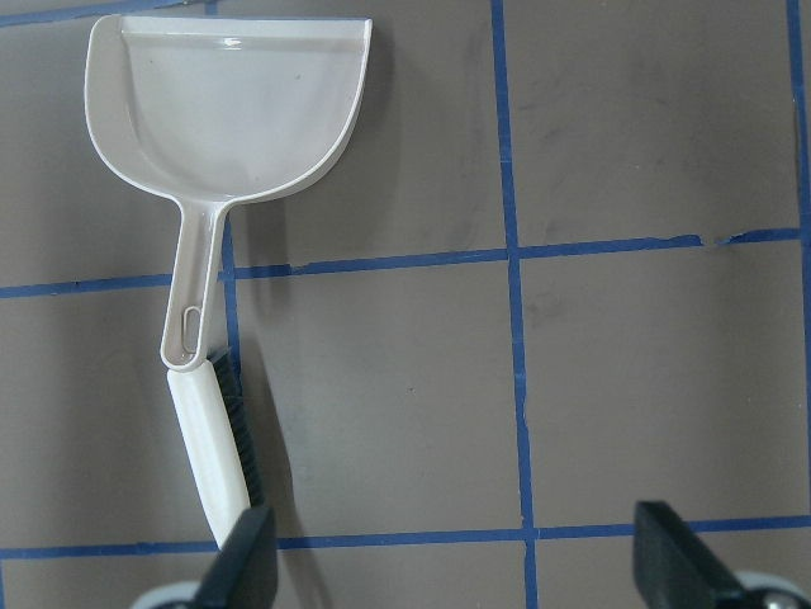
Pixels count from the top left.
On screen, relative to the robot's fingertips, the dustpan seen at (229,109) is higher.
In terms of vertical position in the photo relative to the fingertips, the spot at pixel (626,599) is further down.
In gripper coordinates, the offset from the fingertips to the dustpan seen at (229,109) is 0.166 m left, 0.192 m up and 0.360 m forward.
